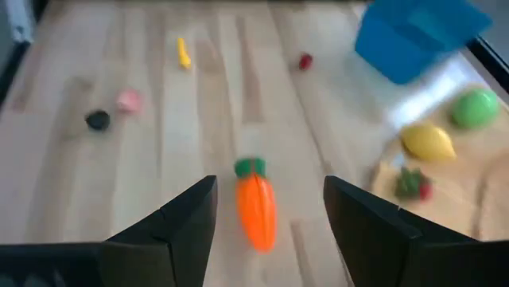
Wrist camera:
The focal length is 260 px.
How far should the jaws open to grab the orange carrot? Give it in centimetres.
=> My estimate is 3.8 centimeters.
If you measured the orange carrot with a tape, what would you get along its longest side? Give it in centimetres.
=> around 8.9 centimeters
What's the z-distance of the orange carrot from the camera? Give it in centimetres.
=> 24.1 centimeters from the camera.
